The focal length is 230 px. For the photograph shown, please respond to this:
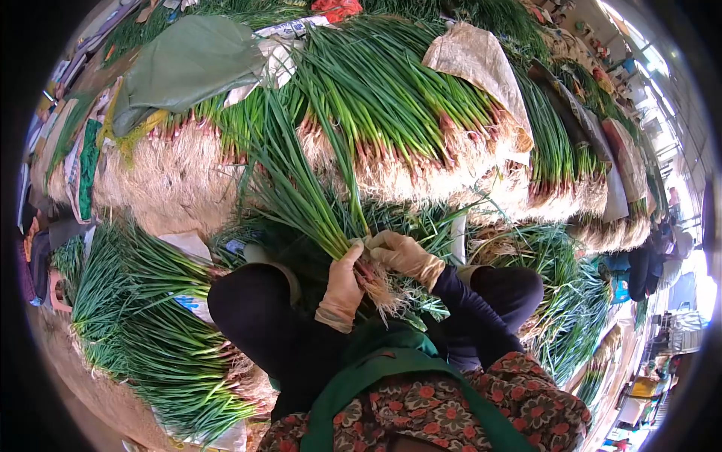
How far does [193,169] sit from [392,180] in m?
0.476

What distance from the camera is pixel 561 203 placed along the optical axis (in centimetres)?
60.4

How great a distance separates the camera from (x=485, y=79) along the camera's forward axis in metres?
0.478

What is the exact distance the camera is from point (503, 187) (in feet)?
1.969

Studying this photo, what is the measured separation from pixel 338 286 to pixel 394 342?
16.4 cm

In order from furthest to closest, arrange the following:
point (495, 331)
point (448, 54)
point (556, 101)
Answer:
point (556, 101), point (448, 54), point (495, 331)

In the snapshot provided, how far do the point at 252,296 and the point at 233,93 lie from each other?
1.621ft

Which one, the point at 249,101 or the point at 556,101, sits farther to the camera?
the point at 556,101

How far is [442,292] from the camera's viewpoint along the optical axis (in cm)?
37.0

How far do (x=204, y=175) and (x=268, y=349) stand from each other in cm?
42.2

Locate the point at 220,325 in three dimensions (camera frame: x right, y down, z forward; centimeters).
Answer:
(-23.5, 15.5, 28.5)

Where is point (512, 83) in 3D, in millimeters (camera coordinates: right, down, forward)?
(464, -463, 535)

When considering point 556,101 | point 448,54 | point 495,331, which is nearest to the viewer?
point 495,331

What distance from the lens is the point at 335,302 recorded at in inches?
14.18

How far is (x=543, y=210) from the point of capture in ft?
2.098

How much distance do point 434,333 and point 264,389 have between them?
0.516 m

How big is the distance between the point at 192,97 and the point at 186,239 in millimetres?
485

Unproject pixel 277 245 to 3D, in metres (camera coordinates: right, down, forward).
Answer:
(-0.263, 0.053, 0.626)

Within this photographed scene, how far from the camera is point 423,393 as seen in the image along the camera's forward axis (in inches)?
8.90

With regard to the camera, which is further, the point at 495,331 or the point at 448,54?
the point at 448,54

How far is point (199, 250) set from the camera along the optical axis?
0.624 m

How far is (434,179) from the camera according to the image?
529 millimetres
